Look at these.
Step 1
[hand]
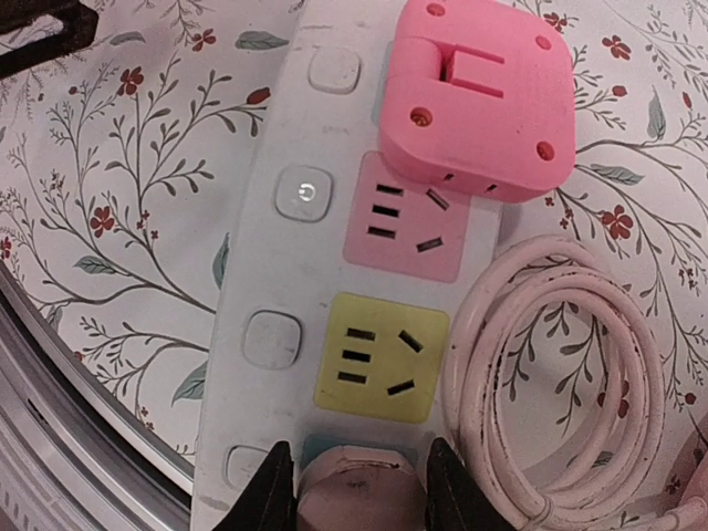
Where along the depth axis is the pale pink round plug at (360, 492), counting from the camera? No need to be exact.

~7 cm

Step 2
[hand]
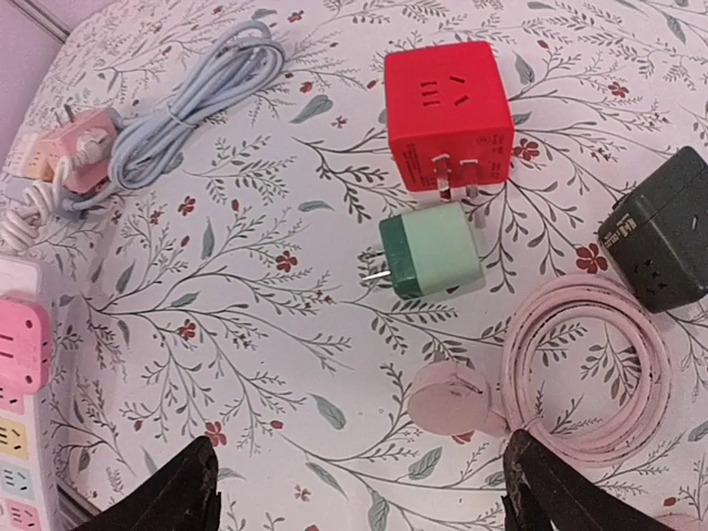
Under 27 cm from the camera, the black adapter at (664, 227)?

yep

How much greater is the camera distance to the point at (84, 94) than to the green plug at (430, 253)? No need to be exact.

~22 cm

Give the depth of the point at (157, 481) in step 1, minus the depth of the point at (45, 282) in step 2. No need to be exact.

-7 cm

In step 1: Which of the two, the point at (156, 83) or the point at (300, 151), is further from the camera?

the point at (156, 83)

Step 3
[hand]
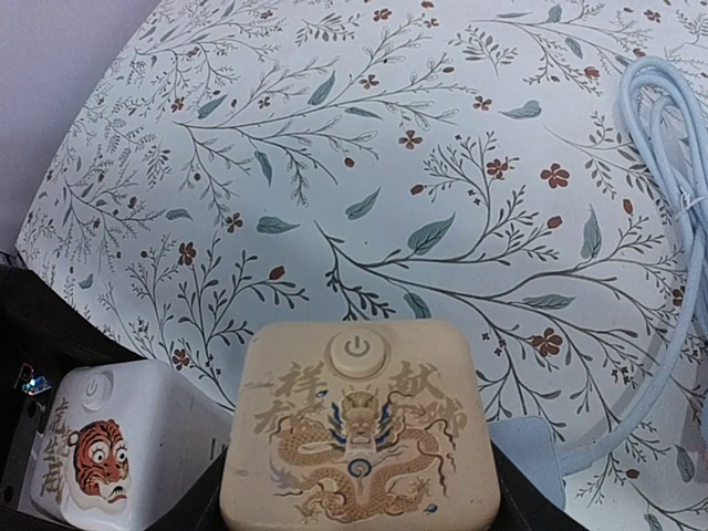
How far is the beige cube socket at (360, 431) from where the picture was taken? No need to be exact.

~7 cm

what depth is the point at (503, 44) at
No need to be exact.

~23 cm

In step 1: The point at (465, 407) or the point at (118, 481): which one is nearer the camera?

the point at (465, 407)

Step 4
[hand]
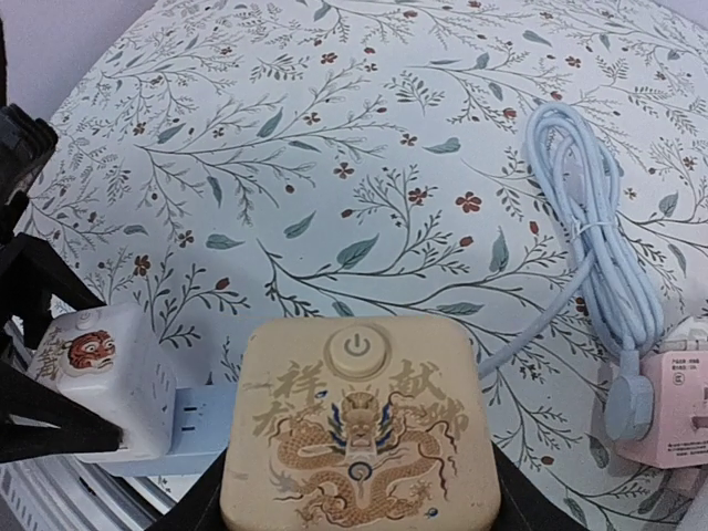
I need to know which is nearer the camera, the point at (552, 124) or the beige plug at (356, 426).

the beige plug at (356, 426)

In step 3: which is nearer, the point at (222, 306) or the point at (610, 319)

the point at (610, 319)

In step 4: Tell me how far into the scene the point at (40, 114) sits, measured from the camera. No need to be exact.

~40 cm

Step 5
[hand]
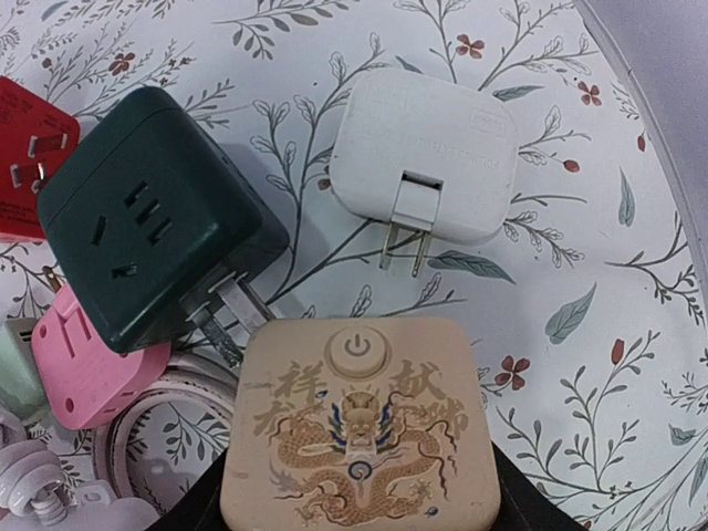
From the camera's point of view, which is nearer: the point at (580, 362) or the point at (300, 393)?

the point at (300, 393)

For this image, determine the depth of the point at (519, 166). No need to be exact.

~14 cm

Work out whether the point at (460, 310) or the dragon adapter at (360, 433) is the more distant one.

the point at (460, 310)

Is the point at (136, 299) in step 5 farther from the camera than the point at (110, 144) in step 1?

nope

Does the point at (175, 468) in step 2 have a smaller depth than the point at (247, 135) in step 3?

yep

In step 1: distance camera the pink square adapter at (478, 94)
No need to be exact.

~9 cm

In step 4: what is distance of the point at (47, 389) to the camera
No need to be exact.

~11 cm

